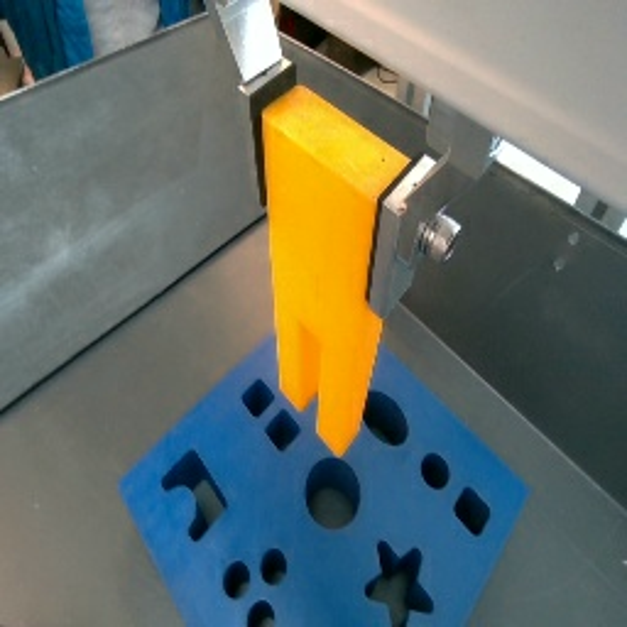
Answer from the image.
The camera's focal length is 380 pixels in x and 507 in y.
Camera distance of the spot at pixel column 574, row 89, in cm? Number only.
6.0

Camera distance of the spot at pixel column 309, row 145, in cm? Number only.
12.0

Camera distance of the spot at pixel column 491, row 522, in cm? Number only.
27.8

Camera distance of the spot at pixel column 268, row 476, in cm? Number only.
29.6

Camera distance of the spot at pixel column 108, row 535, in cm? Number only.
32.1

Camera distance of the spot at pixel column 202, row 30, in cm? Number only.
49.5

